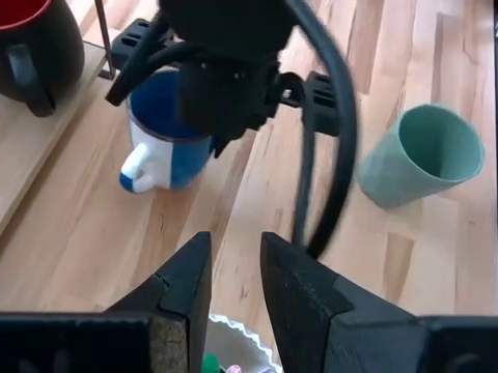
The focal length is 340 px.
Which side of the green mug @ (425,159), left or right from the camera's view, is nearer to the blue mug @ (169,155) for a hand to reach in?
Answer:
left
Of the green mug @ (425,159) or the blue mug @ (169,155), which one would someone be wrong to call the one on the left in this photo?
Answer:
the green mug
